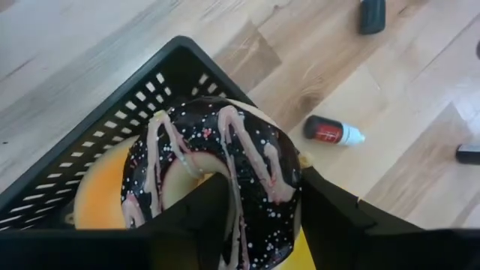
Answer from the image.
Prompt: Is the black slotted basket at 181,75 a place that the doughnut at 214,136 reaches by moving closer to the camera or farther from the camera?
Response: Farther.

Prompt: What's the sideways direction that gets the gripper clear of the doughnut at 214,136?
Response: Right.

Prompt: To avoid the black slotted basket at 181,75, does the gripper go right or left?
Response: Right.

